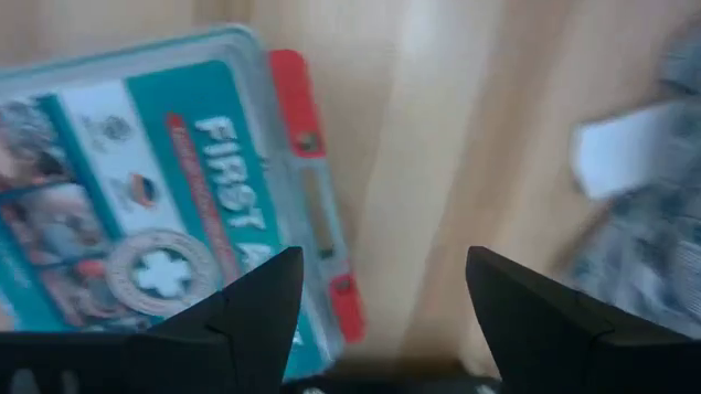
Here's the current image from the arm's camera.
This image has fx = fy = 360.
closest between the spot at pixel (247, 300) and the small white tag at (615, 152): The spot at pixel (247, 300).
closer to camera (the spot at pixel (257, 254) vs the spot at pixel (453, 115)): The spot at pixel (257, 254).
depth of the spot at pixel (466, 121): 18 centimetres.
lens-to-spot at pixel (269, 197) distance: 12 centimetres.
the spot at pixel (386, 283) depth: 20 centimetres.
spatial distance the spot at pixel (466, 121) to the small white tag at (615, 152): 9 centimetres.
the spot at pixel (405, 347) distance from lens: 22 centimetres.
